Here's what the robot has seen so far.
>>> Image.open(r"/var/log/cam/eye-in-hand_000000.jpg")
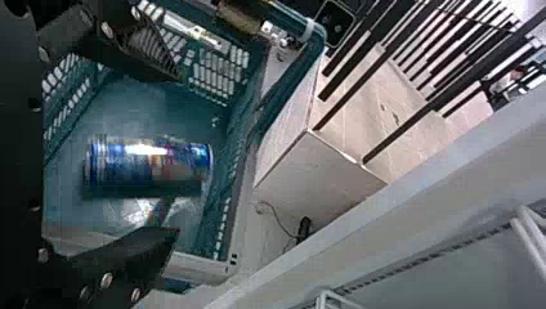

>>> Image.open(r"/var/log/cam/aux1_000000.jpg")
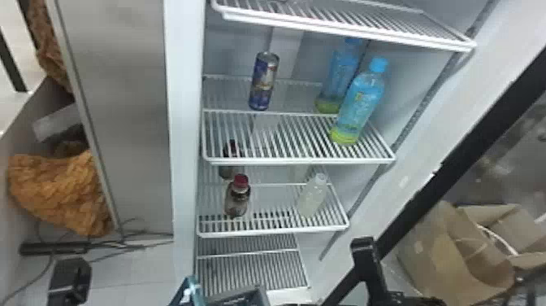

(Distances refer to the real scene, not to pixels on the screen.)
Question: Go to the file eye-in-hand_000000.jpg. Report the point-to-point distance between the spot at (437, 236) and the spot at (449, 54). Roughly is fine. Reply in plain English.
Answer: Estimated: 366 cm.

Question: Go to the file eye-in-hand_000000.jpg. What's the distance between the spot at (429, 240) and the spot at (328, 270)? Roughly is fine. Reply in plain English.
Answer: Around 15 cm.

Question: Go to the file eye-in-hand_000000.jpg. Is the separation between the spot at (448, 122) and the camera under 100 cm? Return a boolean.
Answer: false

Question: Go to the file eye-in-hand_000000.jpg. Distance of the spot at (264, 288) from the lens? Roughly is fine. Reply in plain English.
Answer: Roughly 49 cm from the viewpoint.

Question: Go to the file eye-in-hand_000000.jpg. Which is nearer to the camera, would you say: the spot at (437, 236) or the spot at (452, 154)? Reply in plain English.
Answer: the spot at (452, 154)

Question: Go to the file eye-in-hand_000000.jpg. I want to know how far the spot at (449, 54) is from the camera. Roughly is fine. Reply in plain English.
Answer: Roughly 323 cm from the viewpoint.

